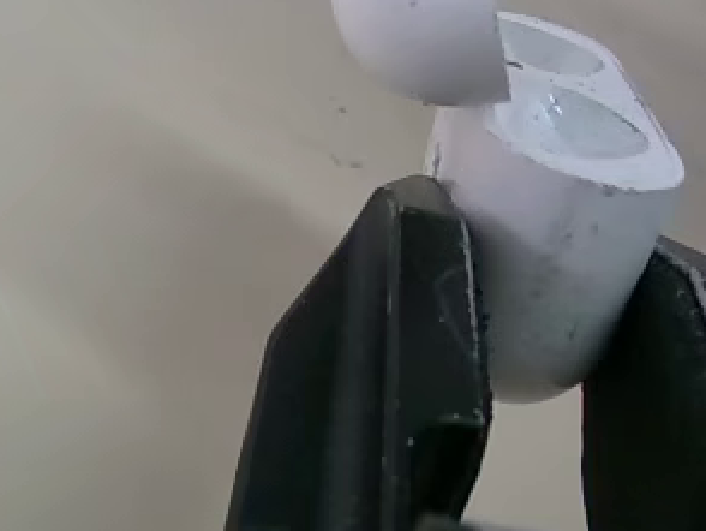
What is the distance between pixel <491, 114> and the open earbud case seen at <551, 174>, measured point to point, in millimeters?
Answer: 9 mm
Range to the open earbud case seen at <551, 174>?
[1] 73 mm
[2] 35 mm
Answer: [1]
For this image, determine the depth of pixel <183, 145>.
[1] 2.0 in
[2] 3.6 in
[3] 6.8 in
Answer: [3]
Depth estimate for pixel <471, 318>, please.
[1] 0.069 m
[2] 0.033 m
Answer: [1]
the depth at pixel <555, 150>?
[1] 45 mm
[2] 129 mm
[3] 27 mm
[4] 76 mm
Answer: [4]
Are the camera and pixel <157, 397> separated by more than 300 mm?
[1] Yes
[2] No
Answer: [2]
